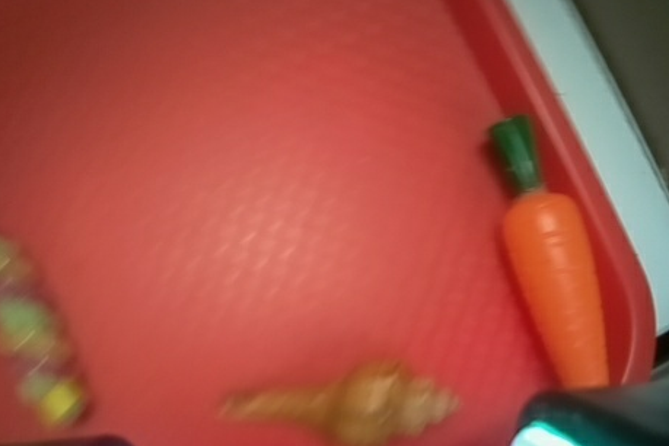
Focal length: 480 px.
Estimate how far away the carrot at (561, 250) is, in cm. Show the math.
Physical span ≈ 2.8 cm
Endpoints: (512, 264), (588, 243)
Span in pixels = √((588 − 512)² + (264 − 243)²) = 79 px
Depth = focal length × physical span ÷ span in pixels = 480 × 2.8 ÷ 79 = 17.0 cm
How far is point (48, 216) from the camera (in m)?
0.19
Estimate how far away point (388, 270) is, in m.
0.19
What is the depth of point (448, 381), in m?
0.19
